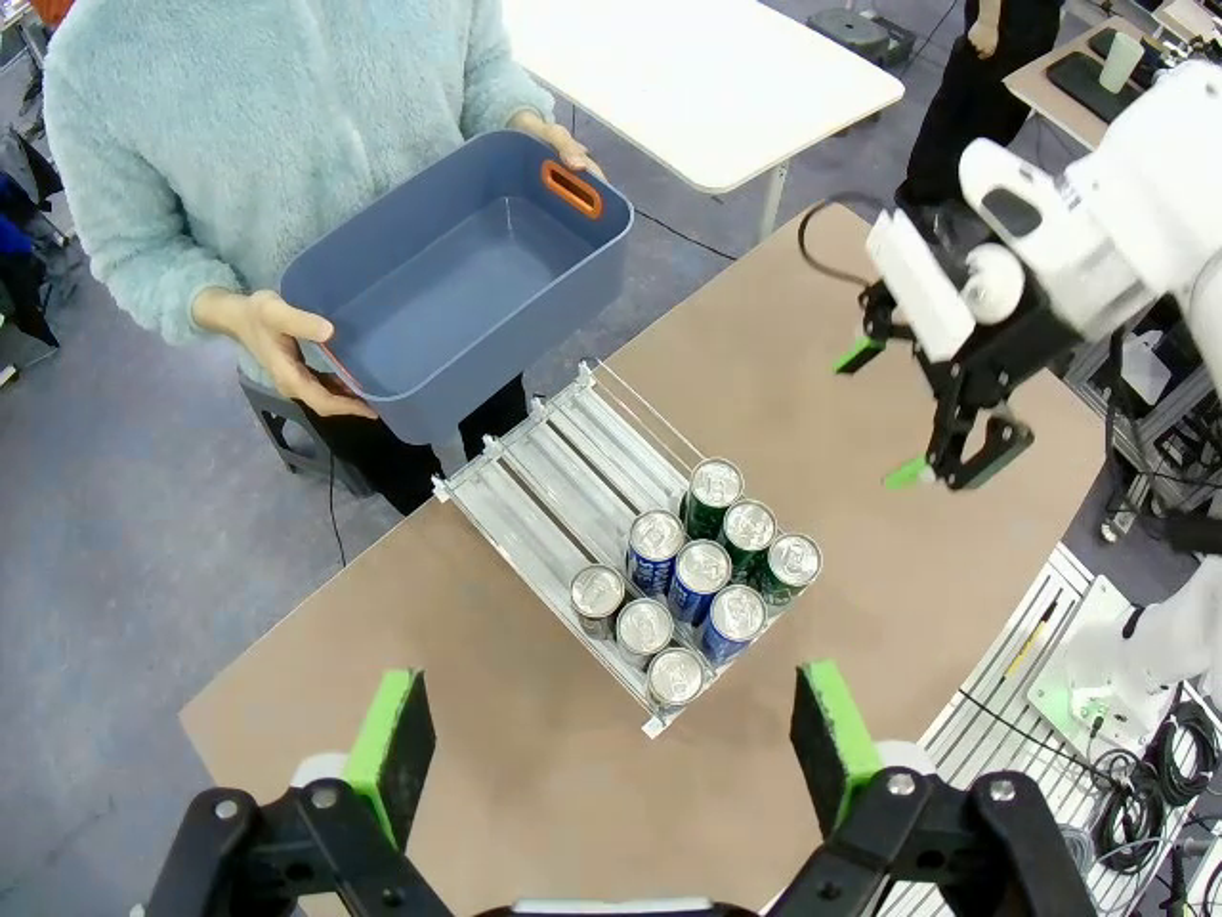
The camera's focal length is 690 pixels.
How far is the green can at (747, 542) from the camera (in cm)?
66.2
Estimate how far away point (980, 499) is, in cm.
79.6
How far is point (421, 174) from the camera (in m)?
0.582
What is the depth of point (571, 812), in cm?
64.9
